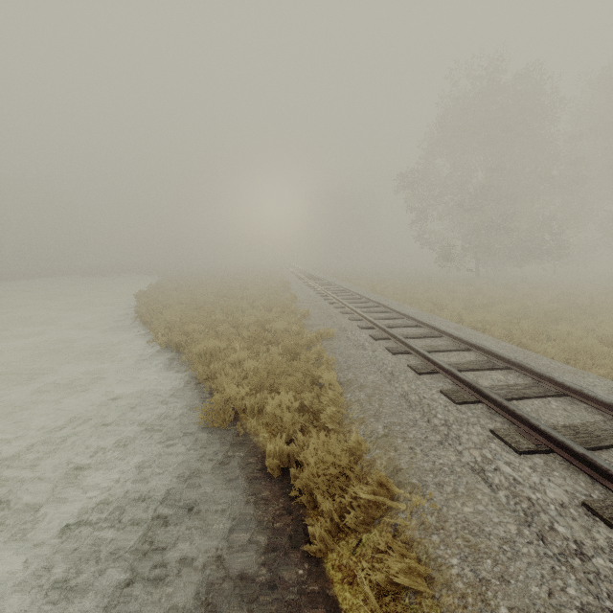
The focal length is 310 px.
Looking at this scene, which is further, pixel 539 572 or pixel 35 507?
pixel 35 507

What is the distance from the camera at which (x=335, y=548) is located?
3.21 metres

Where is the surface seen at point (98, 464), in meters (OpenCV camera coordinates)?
(-3.30, 2.50, 4.86)

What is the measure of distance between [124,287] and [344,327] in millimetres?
28936

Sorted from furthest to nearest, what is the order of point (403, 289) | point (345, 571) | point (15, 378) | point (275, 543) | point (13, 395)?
point (403, 289) → point (15, 378) → point (13, 395) → point (275, 543) → point (345, 571)

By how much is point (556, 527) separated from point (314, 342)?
6.64m

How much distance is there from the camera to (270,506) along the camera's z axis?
12.5 feet

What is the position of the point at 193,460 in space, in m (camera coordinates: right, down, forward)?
(-1.76, 2.40, 4.79)

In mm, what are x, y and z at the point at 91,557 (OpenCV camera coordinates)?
(-2336, 2732, 3330)

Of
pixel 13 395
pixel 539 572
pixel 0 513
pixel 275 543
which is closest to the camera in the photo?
pixel 539 572

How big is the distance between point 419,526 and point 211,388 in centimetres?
533

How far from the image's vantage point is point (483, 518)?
2.96 meters

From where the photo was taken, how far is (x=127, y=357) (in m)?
9.65

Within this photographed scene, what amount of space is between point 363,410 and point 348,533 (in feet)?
6.38

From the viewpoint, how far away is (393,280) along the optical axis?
2880 cm

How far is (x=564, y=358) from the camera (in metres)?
7.75

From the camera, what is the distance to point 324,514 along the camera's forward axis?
333 centimetres

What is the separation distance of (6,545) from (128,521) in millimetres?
1327

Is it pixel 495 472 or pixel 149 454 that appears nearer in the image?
pixel 495 472

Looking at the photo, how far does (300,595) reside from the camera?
284cm

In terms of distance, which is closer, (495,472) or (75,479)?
(495,472)

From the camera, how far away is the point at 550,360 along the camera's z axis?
7215 mm
